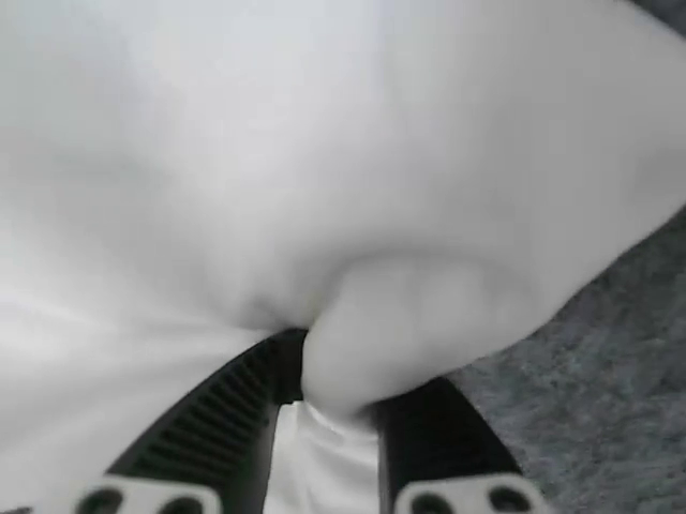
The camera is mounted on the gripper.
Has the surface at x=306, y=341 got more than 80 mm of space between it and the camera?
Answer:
Yes
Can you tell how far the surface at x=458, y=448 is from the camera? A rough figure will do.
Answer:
Depth: 87 mm.
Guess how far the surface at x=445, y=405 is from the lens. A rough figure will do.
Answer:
Close to 100 mm.
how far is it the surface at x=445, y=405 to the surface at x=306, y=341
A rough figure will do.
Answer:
approx 41 mm
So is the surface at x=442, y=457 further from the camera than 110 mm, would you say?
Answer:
No
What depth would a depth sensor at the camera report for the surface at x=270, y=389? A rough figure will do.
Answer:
Estimated at 105 mm.
